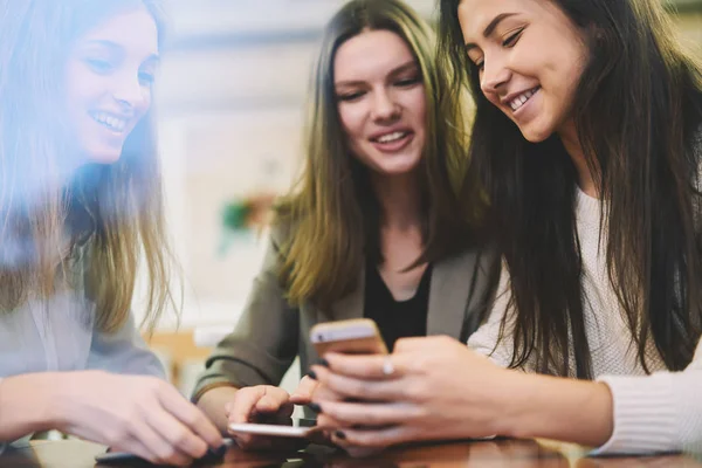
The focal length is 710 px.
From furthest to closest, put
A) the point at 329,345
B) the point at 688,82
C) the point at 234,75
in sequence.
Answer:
1. the point at 234,75
2. the point at 688,82
3. the point at 329,345

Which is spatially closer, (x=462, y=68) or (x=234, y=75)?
(x=462, y=68)

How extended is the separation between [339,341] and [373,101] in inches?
27.0

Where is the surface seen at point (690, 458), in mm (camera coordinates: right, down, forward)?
(281, 185, 586)

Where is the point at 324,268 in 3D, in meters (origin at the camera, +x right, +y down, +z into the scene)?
(-0.04, 0.06, 1.18)

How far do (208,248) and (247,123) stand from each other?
31cm

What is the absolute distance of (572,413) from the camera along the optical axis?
1.97 ft

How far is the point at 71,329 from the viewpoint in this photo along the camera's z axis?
3.00 ft

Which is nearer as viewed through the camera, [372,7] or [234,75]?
[372,7]

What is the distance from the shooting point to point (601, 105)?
885 millimetres

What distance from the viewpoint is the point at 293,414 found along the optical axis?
2.72 ft

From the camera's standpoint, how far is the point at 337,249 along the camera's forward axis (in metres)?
1.20

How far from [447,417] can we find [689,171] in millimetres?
457

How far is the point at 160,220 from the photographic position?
1049 millimetres

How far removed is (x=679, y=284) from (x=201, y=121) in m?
0.93

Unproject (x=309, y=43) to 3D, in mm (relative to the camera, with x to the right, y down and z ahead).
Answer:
(-83, -382, 1424)

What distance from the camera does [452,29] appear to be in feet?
3.27

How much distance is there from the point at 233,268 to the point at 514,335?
633 millimetres

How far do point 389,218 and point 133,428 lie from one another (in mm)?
742

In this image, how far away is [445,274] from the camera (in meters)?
1.15

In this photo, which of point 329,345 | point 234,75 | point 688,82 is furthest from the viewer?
point 234,75

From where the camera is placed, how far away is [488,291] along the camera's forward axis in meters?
1.03

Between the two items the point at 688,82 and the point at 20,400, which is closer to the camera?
the point at 20,400
